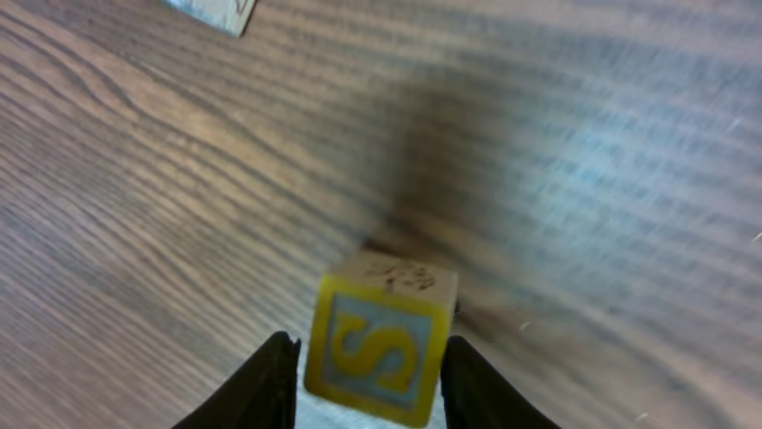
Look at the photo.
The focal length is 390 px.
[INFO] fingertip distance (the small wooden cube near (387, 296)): 2cm
